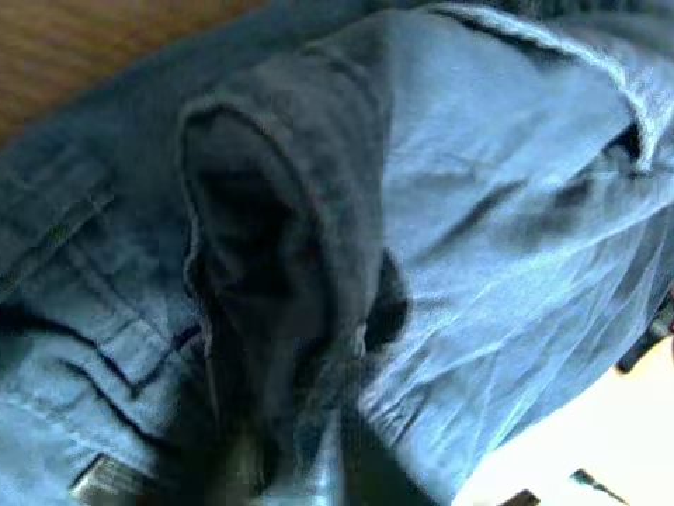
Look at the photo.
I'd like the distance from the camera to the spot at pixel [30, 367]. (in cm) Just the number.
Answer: 9.5
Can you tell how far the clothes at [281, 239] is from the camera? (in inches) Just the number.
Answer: 3.9
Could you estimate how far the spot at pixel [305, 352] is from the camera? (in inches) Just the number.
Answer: 3.8
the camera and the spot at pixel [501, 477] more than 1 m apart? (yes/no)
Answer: no
